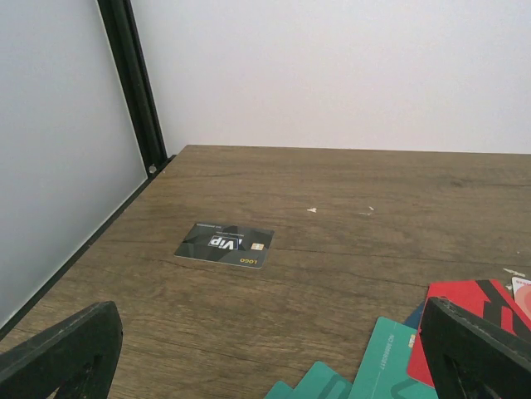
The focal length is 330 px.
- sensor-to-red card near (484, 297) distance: 24.3 centimetres
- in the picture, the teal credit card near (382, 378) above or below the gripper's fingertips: below
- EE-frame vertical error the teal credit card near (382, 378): down: 11.0 centimetres
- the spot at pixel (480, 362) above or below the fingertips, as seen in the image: below
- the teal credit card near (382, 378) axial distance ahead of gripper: 6.2 centimetres
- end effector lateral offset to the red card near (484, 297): right: 16.2 centimetres
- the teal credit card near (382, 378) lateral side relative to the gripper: right
